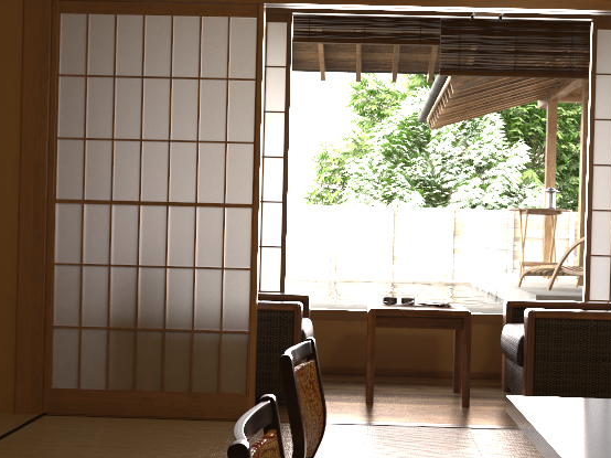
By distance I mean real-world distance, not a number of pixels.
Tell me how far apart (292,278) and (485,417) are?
7012 mm

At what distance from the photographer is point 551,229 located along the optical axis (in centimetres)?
1021

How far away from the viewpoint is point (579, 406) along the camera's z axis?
3008 millimetres

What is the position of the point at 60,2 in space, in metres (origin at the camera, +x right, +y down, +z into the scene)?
(-1.15, -1.06, 4.65)

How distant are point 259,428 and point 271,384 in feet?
10.2

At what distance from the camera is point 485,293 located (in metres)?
9.70

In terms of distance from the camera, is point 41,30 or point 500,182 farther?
point 500,182

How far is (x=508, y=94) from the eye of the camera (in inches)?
385

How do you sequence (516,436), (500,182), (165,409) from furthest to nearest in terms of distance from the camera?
(500,182) > (165,409) > (516,436)

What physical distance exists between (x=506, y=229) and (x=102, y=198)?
5.76 meters

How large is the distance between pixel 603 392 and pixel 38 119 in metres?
3.03

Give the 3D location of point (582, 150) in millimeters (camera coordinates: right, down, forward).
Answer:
(2543, -717, 8889)

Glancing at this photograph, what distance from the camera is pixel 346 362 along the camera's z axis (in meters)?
6.20

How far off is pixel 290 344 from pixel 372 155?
45.9ft

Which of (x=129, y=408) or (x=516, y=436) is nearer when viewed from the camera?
(x=516, y=436)

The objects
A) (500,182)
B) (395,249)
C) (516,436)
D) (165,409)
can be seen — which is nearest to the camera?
(516,436)

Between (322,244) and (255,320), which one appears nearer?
(255,320)

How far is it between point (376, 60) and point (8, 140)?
151 inches

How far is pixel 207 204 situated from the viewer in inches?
181

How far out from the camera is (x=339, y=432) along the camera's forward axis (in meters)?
4.33

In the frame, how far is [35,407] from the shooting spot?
4603 mm

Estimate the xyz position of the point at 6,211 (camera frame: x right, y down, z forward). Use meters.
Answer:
(-1.40, -0.08, 4.63)

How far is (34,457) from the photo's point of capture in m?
3.73
